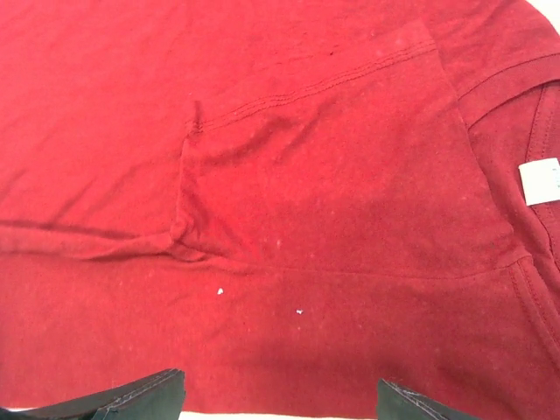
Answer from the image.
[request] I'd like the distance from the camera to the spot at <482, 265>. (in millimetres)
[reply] About 194mm.
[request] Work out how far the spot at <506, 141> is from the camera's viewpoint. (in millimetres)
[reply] About 206mm.
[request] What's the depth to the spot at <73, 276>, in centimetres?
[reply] About 23.4cm.
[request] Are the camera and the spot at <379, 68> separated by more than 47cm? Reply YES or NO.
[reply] NO.
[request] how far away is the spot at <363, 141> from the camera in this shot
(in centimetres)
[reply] About 21.5cm.
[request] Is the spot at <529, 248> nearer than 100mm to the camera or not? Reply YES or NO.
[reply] NO.
